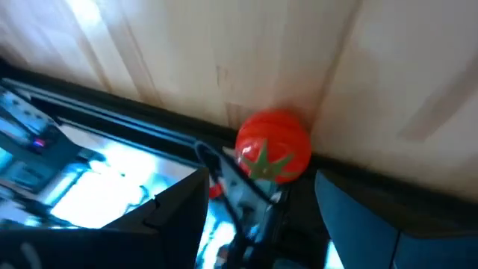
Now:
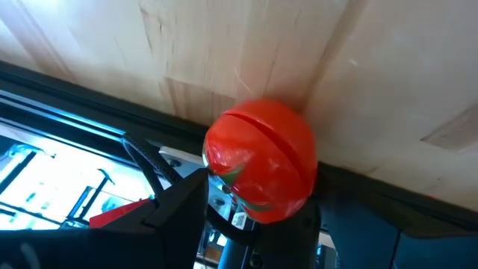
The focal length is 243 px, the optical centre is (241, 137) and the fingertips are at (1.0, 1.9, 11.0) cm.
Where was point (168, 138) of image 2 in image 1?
[223, 141]
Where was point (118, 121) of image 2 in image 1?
[191, 132]
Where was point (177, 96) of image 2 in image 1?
[231, 114]
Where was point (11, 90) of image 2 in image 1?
[125, 114]
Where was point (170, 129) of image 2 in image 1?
[225, 136]
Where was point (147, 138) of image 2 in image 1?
[210, 142]
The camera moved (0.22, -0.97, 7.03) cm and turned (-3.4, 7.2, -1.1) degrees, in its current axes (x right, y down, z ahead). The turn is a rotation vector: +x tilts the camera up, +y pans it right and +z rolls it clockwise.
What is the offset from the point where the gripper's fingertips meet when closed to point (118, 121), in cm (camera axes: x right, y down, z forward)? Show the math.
Same point in image 1: (191, 132)
Lens distortion: small
Corrected for the turn = (191, 132) rotated by (3.4, -7.2, 1.1) degrees = (158, 116)
Shift in x = 158 − 118 = 40 px
Pixels from centre = 158 − 241 = -83 px
Depth = (focal length × move right − pixels from centre × move ahead) / shift = (243 × 0.22 − (-83) × 7.03) / 40 = (53.46 − (-583.49)) / 40 = 636.95 / 40 = 15.9 cm
Right of the camera = (x − centre x) × depth / focal length = (118 − 241) × 15.9 / 243 = -8.0 cm
Down from the camera = (y − centre y) × depth / focal length = (121 − 137) × 15.9 / 243 = -1.0 cm
Offset = (right, down, depth) − fingertips = (-8.0, -1.0, 15.9) − (1.0, 1.9, 11.0) = (-9.0, -2.9, 4.9) cm
Between the fingers? no
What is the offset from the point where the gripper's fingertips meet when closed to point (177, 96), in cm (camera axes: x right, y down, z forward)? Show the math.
Same point in image 1: (231, 114)
Lens distortion: small
Corrected for the turn = (231, 114) rotated by (3.4, -7.2, 1.1) degrees = (200, 98)
Shift in x = 200 − 177 = 23 px
Pixels from centre = 200 − 241 = -41 px
Depth = (focal length × move right − pixels from centre × move ahead) / shift = (243 × 0.22 − (-41) × 7.03) / 23 = (53.46 − (-288.23)) / 23 = 341.69 / 23 = 14.9 cm
Right of the camera = (x − centre x) × depth / focal length = (177 − 241) × 14.9 / 243 = -3.9 cm
Down from the camera = (y − centre y) × depth / focal length = (96 − 137) × 14.9 / 243 = -2.5 cm
Offset = (right, down, depth) − fingertips = (-3.9, -2.5, 14.9) − (1.0, 1.9, 11.0) = (-4.9, -4.4, 3.9) cm
Between the fingers? no
